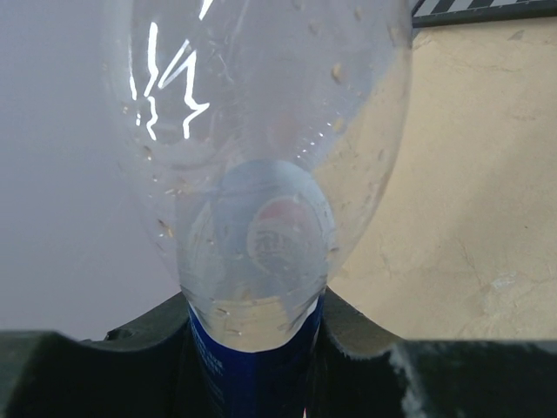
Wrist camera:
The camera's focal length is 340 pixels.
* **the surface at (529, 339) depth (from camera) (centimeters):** 28.7
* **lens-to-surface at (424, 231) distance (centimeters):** 40.4
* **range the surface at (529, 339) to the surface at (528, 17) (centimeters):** 39.7
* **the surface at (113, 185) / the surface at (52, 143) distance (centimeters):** 9.8
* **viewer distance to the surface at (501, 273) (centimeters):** 32.5
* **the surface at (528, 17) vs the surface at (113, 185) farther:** surface at (113, 185)
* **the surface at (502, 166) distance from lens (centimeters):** 37.1
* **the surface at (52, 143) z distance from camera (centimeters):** 46.9
